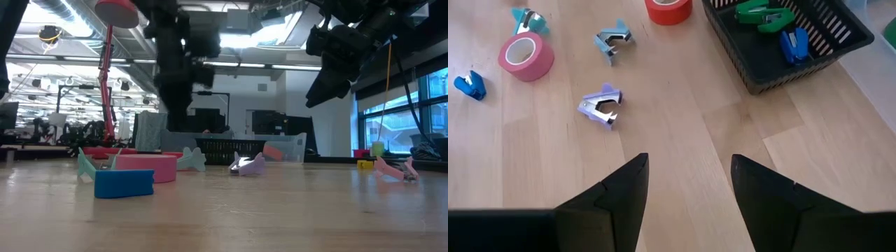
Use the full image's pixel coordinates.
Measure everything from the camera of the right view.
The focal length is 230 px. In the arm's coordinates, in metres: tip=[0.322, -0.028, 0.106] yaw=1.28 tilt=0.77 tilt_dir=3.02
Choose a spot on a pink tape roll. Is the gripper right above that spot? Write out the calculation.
Pink tape roll: pixel (525, 57)
Spot straight below the gripper: (702, 192)
Error right in the picture: about -0.226 m
Error up in the picture: about 0.173 m
Picture right, in the arm's axes = (cos(yaw), sin(yaw)) = (cos(1.28), sin(1.28)) = (0.287, 0.958)
Picture up, in the arm's axes = (-sin(yaw), cos(yaw)) = (-0.958, 0.287)
Move = error right * picture right + error up * picture up = -0.226 * (0.287, 0.958) + 0.173 * (-0.958, 0.287) = (-0.231, -0.167) m
Target = tip + move = (0.322, -0.028) + (-0.231, -0.167) = (0.091, -0.195) m
Length of the move = sqrt((-0.231)^2 + (-0.167)^2) = 0.285 m
Lined up (within 0.02 m)? 0.285 >= 0.02, so no
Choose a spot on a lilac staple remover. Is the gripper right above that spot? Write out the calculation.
Lilac staple remover: pixel (598, 104)
Spot straight below the gripper: (702, 192)
Error right in the picture: about -0.112 m
Error up in the picture: about 0.094 m
Picture right, in the arm's axes = (cos(yaw), sin(yaw)) = (cos(1.28), sin(1.28)) = (0.287, 0.958)
Picture up, in the arm's axes = (-sin(yaw), cos(yaw)) = (-0.958, 0.287)
Move = error right * picture right + error up * picture up = -0.112 * (0.287, 0.958) + 0.094 * (-0.958, 0.287) = (-0.122, -0.080) m
Target = tip + move = (0.322, -0.028) + (-0.122, -0.080) = (0.200, -0.108) m
Length of the move = sqrt((-0.122)^2 + (-0.080)^2) = 0.146 m
Lined up (within 0.02 m)? 0.146 >= 0.02, so no
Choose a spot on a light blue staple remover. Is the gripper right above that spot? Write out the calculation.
Light blue staple remover: pixel (607, 42)
Spot straight below the gripper: (702, 192)
Error right in the picture: about -0.113 m
Error up in the picture: about 0.184 m
Picture right, in the arm's axes = (cos(yaw), sin(yaw)) = (cos(1.28), sin(1.28)) = (0.287, 0.958)
Picture up, in the arm's axes = (-sin(yaw), cos(yaw)) = (-0.958, 0.287)
Move = error right * picture right + error up * picture up = -0.113 * (0.287, 0.958) + 0.184 * (-0.958, 0.287) = (-0.209, -0.055) m
Target = tip + move = (0.322, -0.028) + (-0.209, -0.055) = (0.113, -0.083) m
Length of the move = sqrt((-0.209)^2 + (-0.055)^2) = 0.216 m
Lined up (within 0.02 m)? 0.216 >= 0.02, so no
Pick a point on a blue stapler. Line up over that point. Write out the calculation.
Blue stapler: pixel (793, 42)
Spot straight below the gripper: (702, 192)
Error right in the picture: about 0.108 m
Error up in the picture: about 0.153 m
Picture right, in the arm's axes = (cos(yaw), sin(yaw)) = (cos(1.28), sin(1.28)) = (0.287, 0.958)
Picture up, in the arm's axes = (-sin(yaw), cos(yaw)) = (-0.958, 0.287)
Move = error right * picture right + error up * picture up = 0.108 * (0.287, 0.958) + 0.153 * (-0.958, 0.287) = (-0.116, 0.147) m
Target = tip + move = (0.322, -0.028) + (-0.116, 0.147) = (0.206, 0.119) m
Length of the move = sqrt((-0.116)^2 + 0.147^2) = 0.187 m
Lined up to begin with (within 0.02 m)? 0.187 >= 0.02, so no
